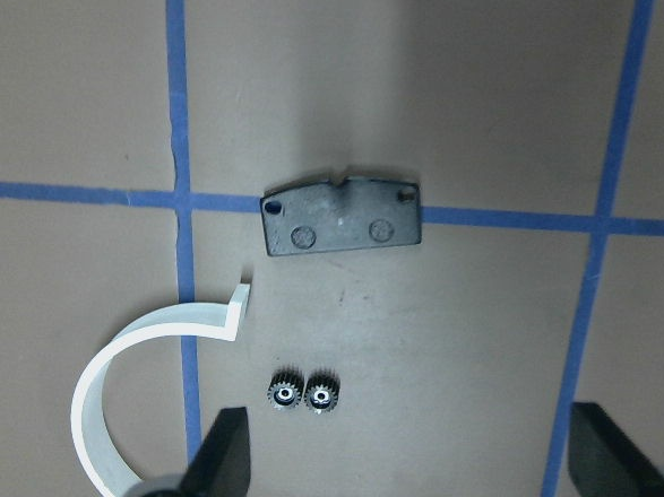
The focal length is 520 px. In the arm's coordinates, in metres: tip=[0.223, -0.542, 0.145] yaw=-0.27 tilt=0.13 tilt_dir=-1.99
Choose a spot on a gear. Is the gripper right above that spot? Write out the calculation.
Gear: pixel (287, 383)
Spot straight below the gripper: (392, 261)
Gap right in the picture ≈ -0.065 m
Gap up in the picture ≈ -0.076 m
Picture right, in the arm's axes = (cos(yaw), sin(yaw)) = (cos(-0.27), sin(-0.27)) = (0.964, -0.267)
Picture up, in the arm's axes = (-sin(yaw), cos(yaw)) = (0.267, 0.964)
Move = gap right * picture right + gap up * picture up = -0.065 * (0.964, -0.267) + (-0.076) * (0.267, 0.964) = (-0.083, -0.056) m
New position = tip + move = (0.223, -0.542) + (-0.083, -0.056) = (0.140, -0.598) m
Length of the move = sqrt((-0.083)^2 + (-0.056)^2) = 0.100 m
Lined up (within 0.02 m)? 0.100 >= 0.02, so no
